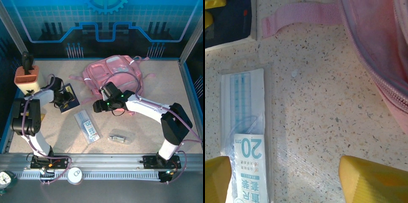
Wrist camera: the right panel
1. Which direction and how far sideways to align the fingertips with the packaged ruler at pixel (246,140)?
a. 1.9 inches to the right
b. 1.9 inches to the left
b
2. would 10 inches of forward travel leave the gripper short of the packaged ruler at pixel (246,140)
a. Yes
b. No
b
